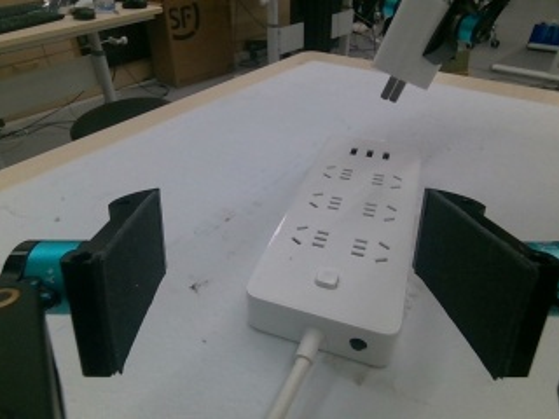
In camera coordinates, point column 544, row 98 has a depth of 51.9 cm.
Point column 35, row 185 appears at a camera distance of 36.2 cm.
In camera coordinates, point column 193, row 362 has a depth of 21.2 cm.
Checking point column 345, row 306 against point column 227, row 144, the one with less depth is point column 345, row 306.
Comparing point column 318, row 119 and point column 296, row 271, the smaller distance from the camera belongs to point column 296, row 271.
